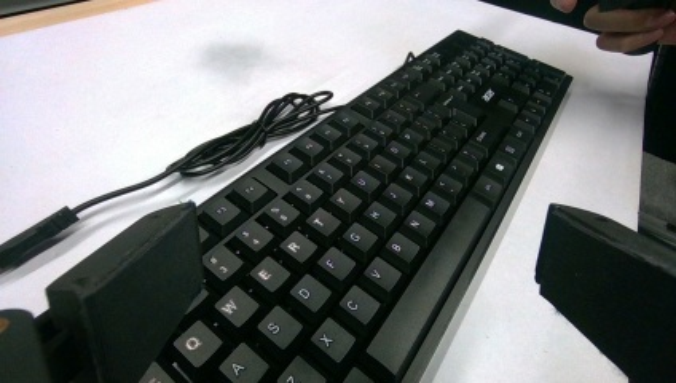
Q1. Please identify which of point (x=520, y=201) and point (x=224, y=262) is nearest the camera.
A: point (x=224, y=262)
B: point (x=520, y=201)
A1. A

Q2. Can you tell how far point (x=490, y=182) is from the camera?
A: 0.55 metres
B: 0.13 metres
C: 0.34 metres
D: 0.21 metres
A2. D

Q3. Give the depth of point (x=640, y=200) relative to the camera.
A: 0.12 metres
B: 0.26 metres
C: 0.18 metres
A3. B

